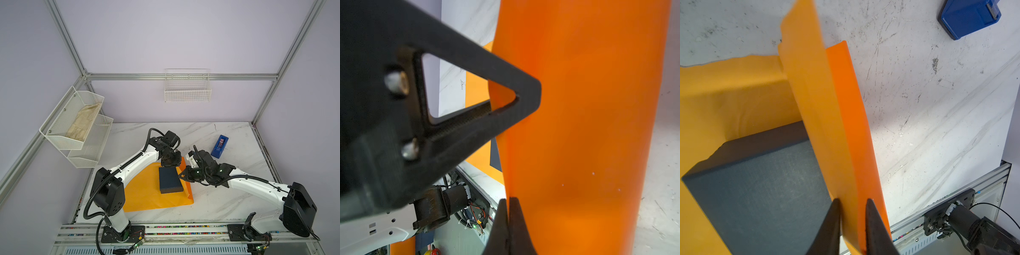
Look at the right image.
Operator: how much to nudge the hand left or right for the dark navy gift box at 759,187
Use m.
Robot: left: 0.081
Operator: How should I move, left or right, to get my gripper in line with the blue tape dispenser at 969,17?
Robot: right
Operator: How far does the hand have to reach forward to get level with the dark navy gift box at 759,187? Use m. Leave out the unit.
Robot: 0.029
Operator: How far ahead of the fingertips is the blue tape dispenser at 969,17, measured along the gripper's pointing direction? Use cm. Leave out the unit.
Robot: 20.0
